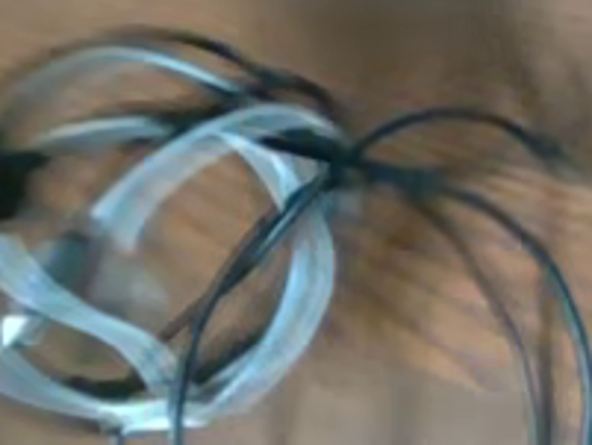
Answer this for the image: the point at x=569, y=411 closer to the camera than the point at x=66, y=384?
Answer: Yes
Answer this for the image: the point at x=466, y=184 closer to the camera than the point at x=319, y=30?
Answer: Yes
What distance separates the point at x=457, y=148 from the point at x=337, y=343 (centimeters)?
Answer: 9.7
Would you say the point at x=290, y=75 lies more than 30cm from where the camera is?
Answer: Yes
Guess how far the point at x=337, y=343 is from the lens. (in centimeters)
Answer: 40.1
